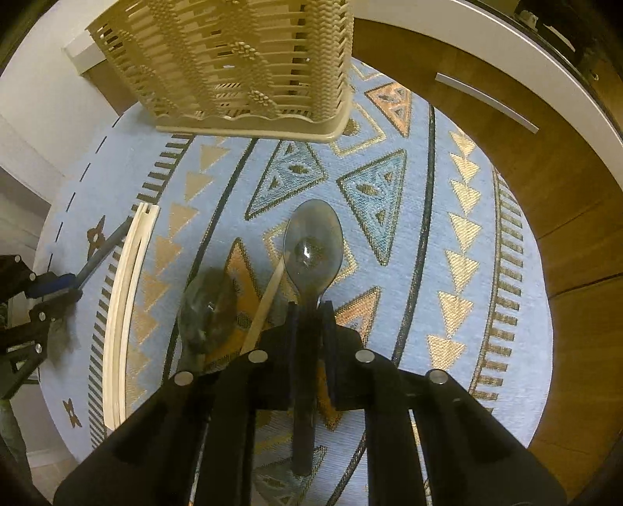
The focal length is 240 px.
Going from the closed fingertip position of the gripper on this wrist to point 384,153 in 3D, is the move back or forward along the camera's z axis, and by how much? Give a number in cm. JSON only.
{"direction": "forward", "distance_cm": 2.5}

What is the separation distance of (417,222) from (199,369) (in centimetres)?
16.4

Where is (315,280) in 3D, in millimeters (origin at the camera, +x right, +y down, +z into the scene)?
(3, 14, 124)

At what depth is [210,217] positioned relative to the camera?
150 millimetres

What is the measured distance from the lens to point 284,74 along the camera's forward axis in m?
0.108

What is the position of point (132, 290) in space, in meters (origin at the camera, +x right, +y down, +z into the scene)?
(-0.130, 0.027, 0.139)

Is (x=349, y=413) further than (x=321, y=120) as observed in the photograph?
No

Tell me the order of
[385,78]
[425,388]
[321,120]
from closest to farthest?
1. [425,388]
2. [321,120]
3. [385,78]

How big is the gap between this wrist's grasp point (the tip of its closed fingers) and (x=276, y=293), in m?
0.025

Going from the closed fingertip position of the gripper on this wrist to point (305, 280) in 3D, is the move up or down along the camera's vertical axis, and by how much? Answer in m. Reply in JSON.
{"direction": "up", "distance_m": 0.023}

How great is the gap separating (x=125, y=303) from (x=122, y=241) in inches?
2.07

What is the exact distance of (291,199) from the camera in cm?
14.9

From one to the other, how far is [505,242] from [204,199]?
22.0 centimetres

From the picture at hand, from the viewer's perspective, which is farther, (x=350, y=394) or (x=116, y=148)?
(x=116, y=148)

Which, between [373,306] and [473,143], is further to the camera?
[473,143]

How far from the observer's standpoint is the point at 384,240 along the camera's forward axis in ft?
0.453

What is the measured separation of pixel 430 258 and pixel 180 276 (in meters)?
0.158

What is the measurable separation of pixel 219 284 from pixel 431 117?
21.1 centimetres

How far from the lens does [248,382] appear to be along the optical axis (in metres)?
0.068

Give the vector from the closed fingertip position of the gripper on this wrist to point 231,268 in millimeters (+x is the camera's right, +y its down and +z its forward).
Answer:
(-49, -27, 10)

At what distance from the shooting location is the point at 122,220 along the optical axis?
0.515ft

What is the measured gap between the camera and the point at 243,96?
5.04 inches

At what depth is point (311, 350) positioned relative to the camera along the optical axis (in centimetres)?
11.1

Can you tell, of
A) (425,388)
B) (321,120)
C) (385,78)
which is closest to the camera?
(425,388)

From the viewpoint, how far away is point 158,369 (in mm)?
124

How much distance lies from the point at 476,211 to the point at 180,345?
0.719 ft

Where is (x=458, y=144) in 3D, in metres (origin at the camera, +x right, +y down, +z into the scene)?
(0.122, -0.089, 0.154)
